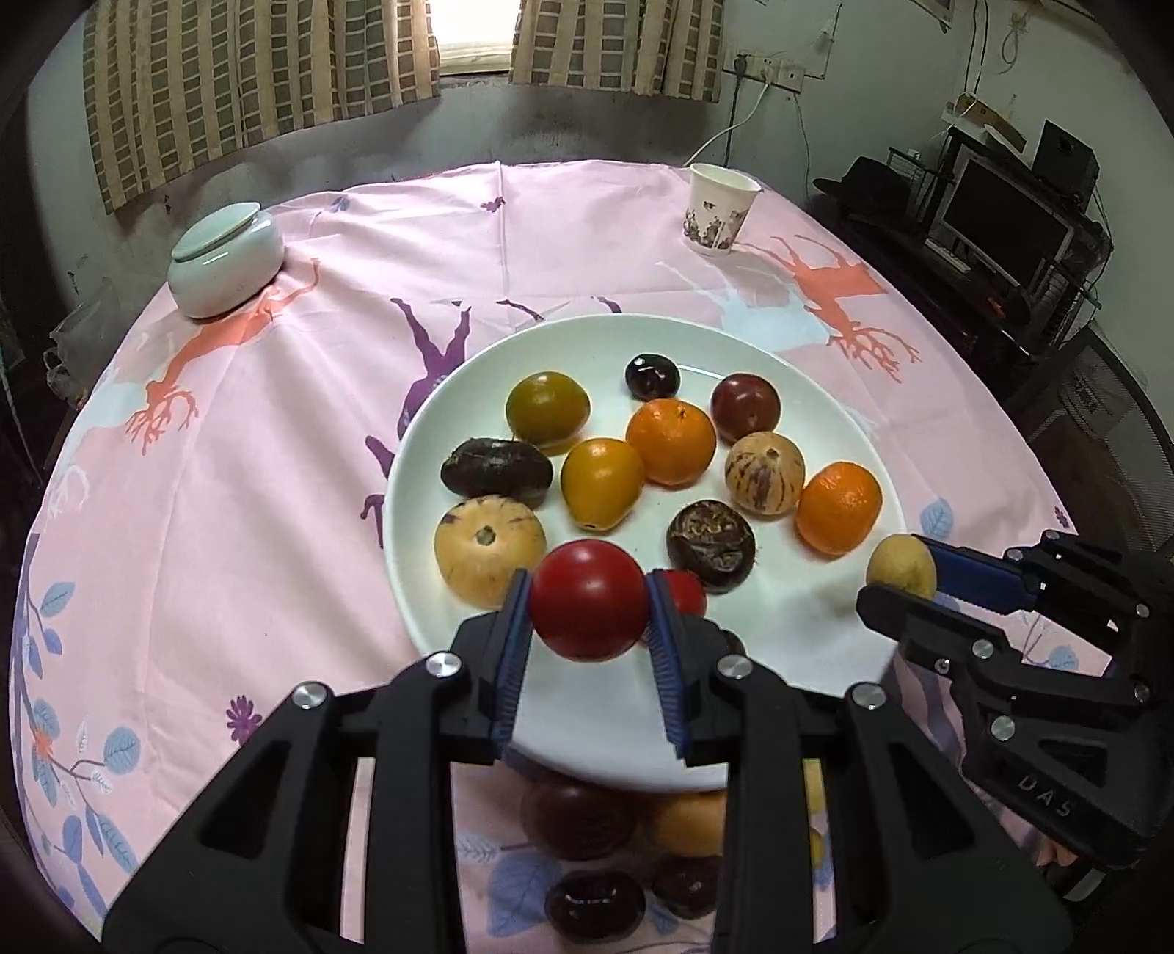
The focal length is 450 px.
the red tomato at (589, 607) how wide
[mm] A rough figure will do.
approximately 30 mm

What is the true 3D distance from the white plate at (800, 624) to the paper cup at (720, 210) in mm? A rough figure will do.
approximately 364 mm

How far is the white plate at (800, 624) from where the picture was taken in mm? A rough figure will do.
approximately 189 mm

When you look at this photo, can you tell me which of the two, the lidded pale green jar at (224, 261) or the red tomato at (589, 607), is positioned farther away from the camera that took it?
the lidded pale green jar

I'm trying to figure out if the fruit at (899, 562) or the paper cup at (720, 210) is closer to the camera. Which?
the fruit

